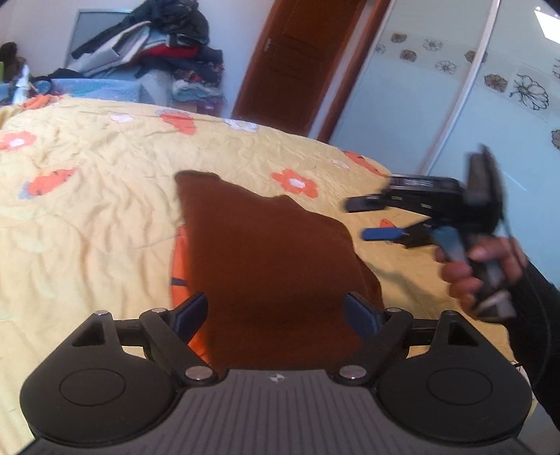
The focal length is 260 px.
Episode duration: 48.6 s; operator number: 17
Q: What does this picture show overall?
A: A brown garment lies on a bed with a pale, flower-patterned cover, with black gripper fingers in the foreground, a person's hand holding a dark device at the right, and a pile of clothes in the background.
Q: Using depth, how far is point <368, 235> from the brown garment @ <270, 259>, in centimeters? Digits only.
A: 16.0
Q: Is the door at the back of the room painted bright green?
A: No, the door is brown.
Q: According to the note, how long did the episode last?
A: The episode lasted 48.6 s.
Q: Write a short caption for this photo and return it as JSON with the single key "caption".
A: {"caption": "A brown garment laid out on a floral bedspread in front of a black gripper"}
